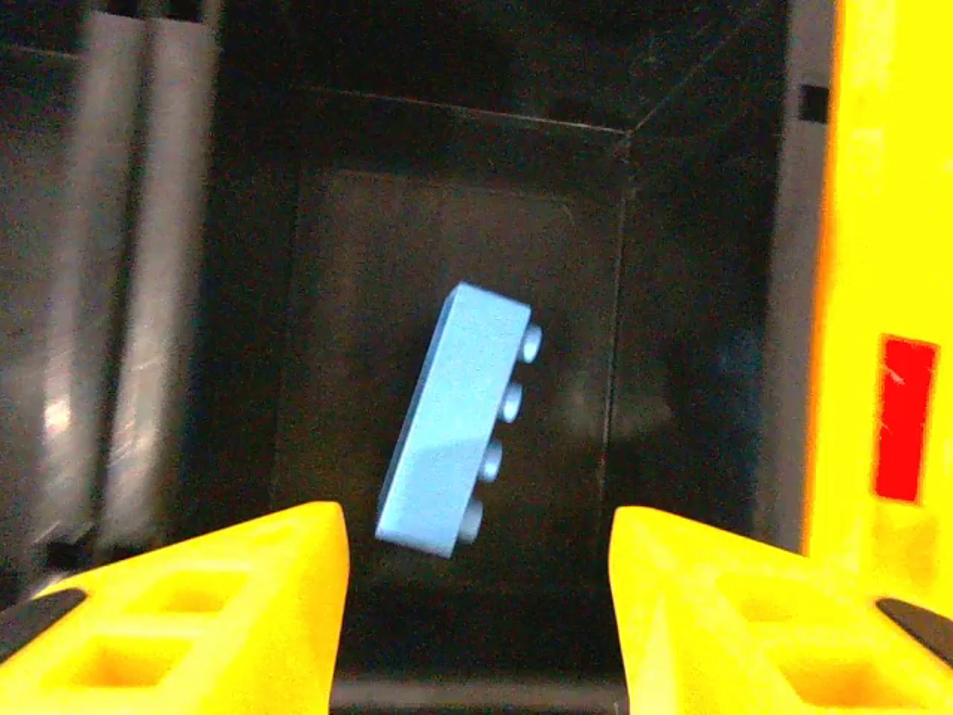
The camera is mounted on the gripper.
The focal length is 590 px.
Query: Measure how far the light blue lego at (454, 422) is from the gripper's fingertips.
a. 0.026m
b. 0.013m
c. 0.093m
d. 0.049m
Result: d. 0.049m
